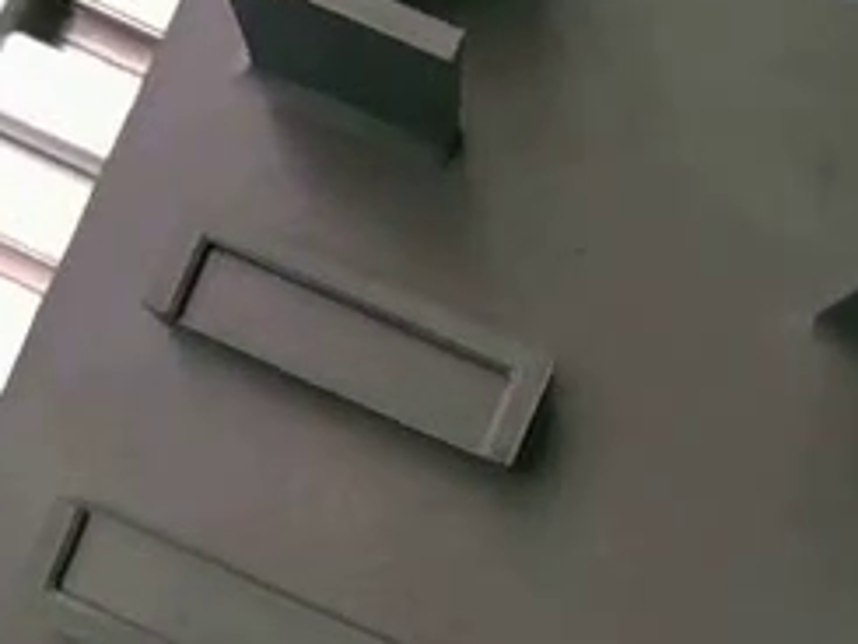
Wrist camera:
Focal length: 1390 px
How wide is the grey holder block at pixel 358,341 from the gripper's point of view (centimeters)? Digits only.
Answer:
1.7
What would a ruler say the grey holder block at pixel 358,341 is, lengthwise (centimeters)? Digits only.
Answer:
5.5
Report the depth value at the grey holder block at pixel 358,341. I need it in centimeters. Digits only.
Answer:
20.1
